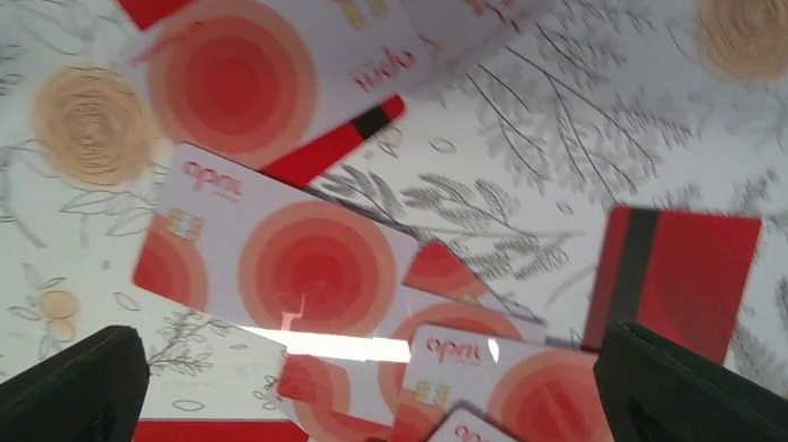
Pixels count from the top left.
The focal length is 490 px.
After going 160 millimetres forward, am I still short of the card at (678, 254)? no
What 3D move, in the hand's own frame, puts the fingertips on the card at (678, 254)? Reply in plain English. In the gripper's frame, the offset from the fingertips to the card at (678, 254) is 10.4 centimetres to the right, 2.5 centimetres down and 7.2 centimetres forward.
